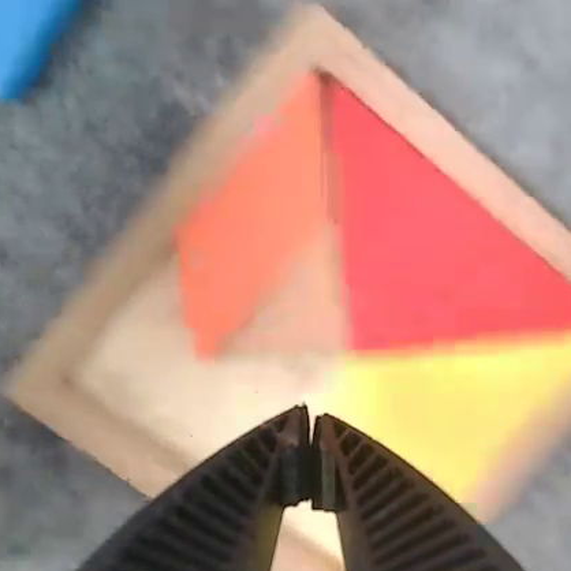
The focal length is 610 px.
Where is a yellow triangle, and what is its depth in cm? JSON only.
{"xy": [469, 402], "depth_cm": 16.0}
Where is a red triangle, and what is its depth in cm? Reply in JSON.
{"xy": [441, 246], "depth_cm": 15.2}
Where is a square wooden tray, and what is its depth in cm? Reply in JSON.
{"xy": [178, 211], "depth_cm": 14.9}
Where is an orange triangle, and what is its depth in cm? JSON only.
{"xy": [257, 232], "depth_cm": 14.9}
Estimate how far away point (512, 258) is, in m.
0.153
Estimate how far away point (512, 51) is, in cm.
15.3
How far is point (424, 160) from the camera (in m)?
0.148
